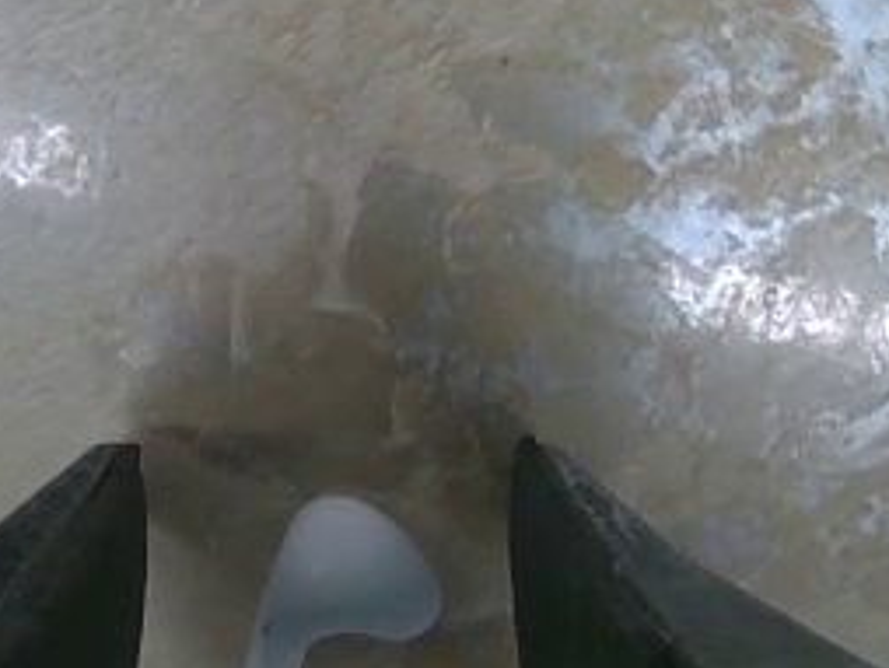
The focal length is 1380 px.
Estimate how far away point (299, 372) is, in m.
0.149
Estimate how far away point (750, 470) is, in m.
0.150
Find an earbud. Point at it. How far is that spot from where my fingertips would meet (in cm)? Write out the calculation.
Where the fingertips would meet: pixel (326, 477), depth ≈ 14.9 cm
Earbud: pixel (355, 571), depth ≈ 15.4 cm
Forward = object depth − fingertip depth = 15.4 − 14.9 = 0.5 cm
Right of the fingertips ≈ 0.3 cm
Down from the fingertips ≈ 1.1 cm
Distance = √(forward² + right² + down²) = √(0.5² + 0.3² + 1.1²) = 1.2 cm
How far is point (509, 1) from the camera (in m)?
0.134
